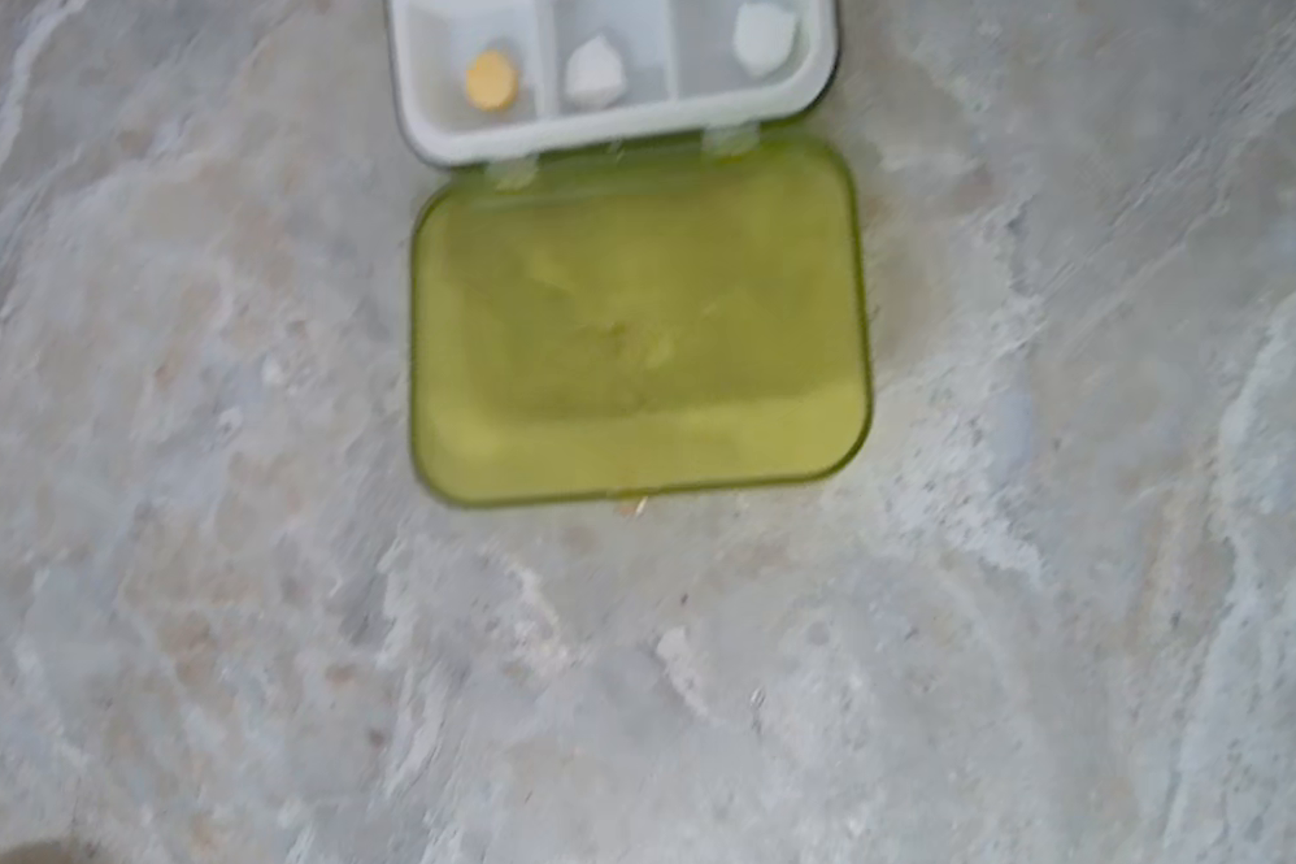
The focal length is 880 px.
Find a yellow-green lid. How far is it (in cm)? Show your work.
Pixel: (643, 286)
Edge pixels: (413, 337), (862, 295)
Size in the image = √((862 - 413)² + (337 - 295)²) = 451 px
True size ≈ 10.6 cm
Depth = focal length · true size / size in the image = 880 · 10.6 / 451 = 20.7 cm
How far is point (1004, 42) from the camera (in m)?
0.195
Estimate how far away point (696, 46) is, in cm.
20.3
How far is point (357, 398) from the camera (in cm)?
22.0
